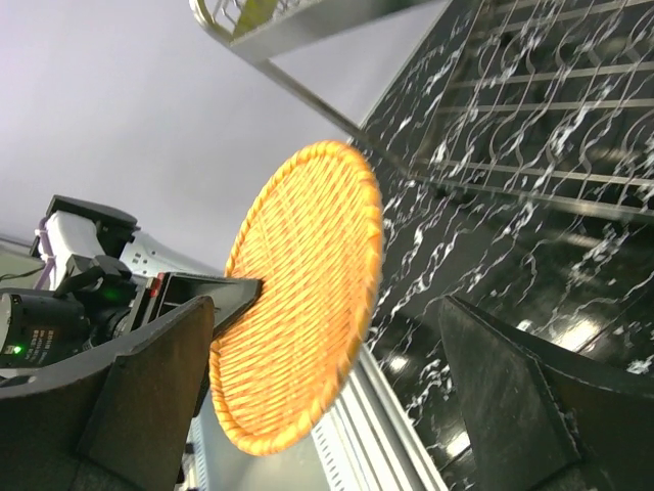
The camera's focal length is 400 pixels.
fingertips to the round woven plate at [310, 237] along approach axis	2.9 in
